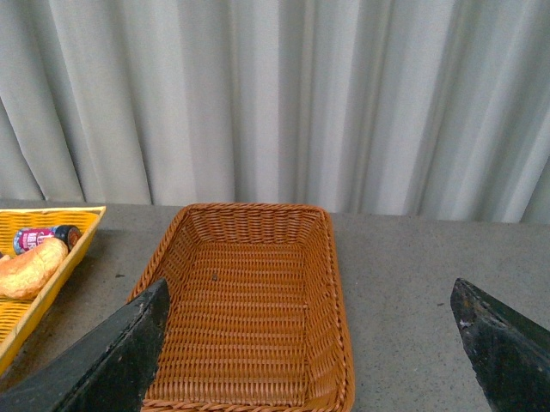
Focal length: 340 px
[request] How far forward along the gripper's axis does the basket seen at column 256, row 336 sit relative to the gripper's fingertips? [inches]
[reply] Approx. 7.8 inches.
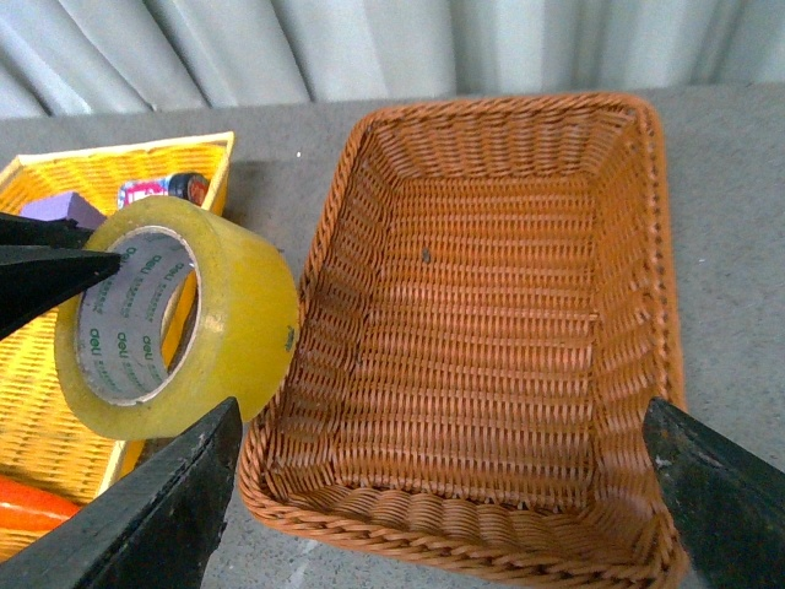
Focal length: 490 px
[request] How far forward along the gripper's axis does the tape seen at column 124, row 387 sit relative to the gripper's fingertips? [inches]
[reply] Approx. 4.1 inches.
